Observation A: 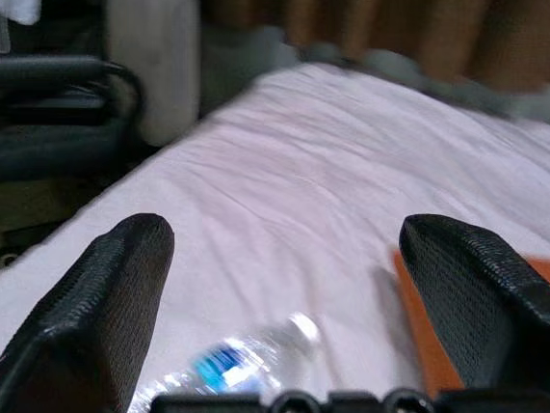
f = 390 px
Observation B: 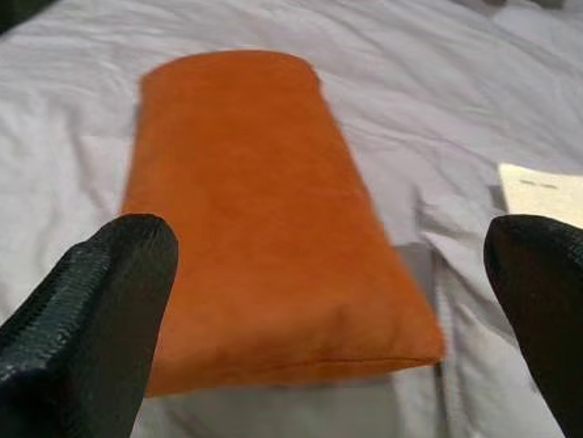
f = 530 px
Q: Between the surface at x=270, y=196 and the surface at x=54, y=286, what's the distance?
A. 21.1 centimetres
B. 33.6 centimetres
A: B.
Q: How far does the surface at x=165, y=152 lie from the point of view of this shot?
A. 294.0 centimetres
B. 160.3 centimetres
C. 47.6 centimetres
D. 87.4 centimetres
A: C.
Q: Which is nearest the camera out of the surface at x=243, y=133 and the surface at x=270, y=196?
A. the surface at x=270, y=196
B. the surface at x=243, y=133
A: A.
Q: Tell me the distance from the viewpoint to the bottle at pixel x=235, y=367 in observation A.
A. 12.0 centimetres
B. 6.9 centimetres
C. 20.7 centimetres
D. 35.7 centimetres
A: D.
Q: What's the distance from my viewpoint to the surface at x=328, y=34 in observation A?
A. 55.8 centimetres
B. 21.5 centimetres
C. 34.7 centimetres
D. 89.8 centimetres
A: D.
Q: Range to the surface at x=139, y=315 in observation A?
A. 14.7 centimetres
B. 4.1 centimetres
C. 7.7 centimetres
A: C.
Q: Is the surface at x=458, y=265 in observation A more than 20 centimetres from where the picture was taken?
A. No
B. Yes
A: A.
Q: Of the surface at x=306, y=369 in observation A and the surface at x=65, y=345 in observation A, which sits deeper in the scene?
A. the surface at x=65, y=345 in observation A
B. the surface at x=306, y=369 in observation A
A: B.
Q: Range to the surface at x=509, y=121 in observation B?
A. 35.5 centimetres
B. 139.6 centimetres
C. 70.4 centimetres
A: C.
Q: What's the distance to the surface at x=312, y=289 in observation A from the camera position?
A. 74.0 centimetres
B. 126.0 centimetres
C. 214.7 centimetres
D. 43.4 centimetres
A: D.
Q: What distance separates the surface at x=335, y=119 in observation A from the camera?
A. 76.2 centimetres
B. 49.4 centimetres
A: A.
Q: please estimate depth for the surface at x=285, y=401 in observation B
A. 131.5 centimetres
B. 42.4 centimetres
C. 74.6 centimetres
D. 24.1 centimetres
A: B.
